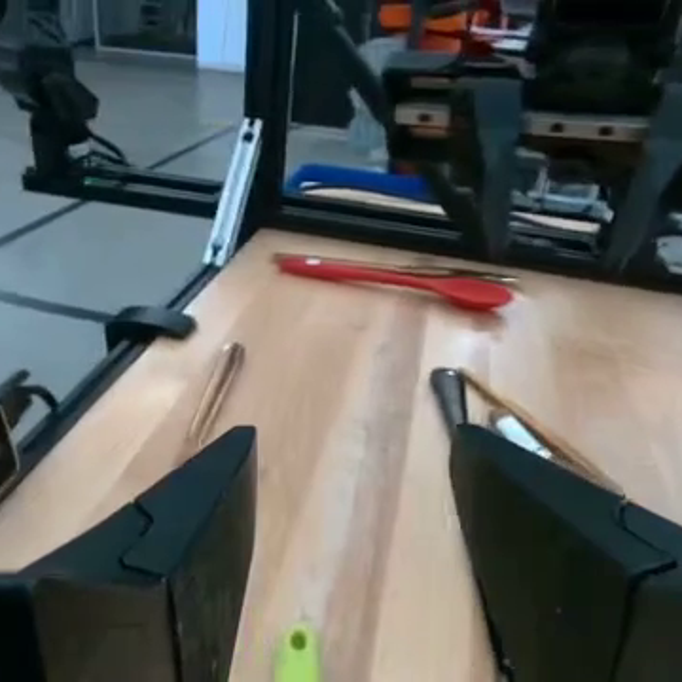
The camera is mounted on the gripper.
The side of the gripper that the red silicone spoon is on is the right.
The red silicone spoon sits 53 cm from the camera.
